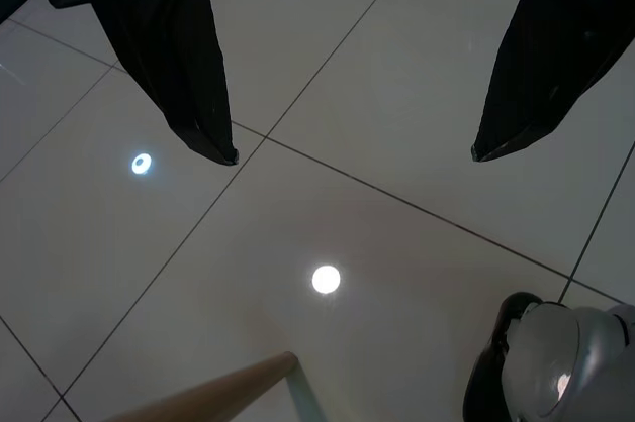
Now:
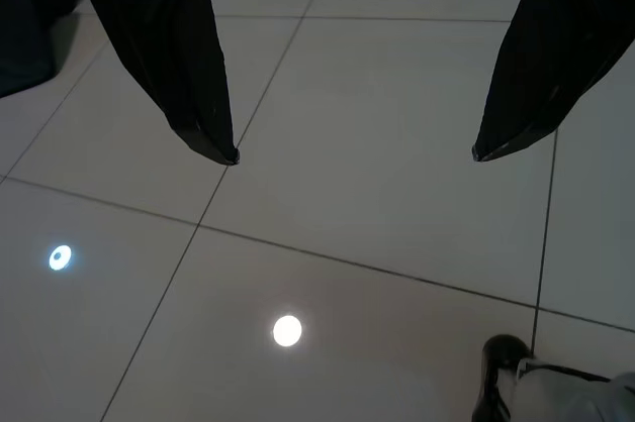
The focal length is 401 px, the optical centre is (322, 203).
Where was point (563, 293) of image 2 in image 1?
[603, 271]
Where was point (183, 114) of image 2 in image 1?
on the gripper
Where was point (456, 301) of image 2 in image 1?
[489, 253]
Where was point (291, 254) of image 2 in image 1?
[342, 179]
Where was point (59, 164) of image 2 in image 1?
hidden
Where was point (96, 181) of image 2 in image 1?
hidden
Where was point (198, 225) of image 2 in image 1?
[266, 137]
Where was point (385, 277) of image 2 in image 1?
[426, 217]
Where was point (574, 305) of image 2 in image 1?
[611, 285]
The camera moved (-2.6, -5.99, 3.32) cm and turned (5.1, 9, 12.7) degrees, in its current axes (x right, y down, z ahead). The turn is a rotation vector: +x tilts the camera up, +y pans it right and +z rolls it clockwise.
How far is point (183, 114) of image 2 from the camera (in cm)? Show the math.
Match in image 1: it moves with the camera, so can't triangulate
Depth: about 8.2 cm
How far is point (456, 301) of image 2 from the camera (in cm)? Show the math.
Match in image 1: (489, 253)
Lens distortion: small
Without the rotation = (489, 253) rotated by (-5.1, -9, -12.7) degrees = (431, 256)
Parallax in y = 256 - 301 = -45 px
Pixels from centre = 256 - 203 = 53 px
Depth = (focal length * move down - pixels from centre * move ahead) / parallax = (401 * (-5.99) - 53 * 3.32) / (-45) = (-2401.99 - 175.96) / (-45) = -2577.95 / (-45) = 57.3 cm
